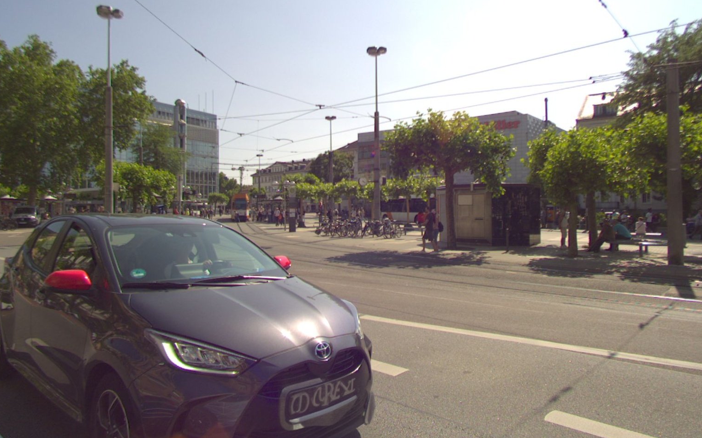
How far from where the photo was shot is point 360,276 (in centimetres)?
1352

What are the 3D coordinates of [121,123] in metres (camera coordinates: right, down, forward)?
(-23.83, -9.67, 47.01)

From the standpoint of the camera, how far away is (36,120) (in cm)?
3762

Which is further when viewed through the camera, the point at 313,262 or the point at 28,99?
the point at 28,99

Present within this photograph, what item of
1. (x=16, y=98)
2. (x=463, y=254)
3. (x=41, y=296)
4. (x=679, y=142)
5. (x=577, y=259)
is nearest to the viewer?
(x=41, y=296)

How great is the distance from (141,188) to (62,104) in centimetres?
1395

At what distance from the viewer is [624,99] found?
3427 cm

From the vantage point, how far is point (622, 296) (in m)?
9.90

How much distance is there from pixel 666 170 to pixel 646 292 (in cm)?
706

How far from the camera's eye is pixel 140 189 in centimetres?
3295

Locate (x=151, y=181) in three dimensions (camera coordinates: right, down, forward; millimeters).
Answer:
(-15363, -2851, 35075)

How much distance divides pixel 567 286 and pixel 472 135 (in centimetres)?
991

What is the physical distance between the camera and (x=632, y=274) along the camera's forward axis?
13.0 metres

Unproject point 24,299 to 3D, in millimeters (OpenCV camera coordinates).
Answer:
(-6135, 1466, 8613)

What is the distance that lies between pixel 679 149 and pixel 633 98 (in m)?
24.4

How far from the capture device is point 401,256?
19.2 metres

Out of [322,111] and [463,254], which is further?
[463,254]

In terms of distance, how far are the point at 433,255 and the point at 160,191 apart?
79.0 ft

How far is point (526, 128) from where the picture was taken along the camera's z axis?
6696cm

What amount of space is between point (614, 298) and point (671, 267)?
5.92m

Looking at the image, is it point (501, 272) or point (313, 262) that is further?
point (313, 262)

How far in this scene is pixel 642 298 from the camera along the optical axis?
9.69 meters

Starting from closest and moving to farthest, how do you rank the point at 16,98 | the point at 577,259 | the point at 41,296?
the point at 41,296, the point at 577,259, the point at 16,98
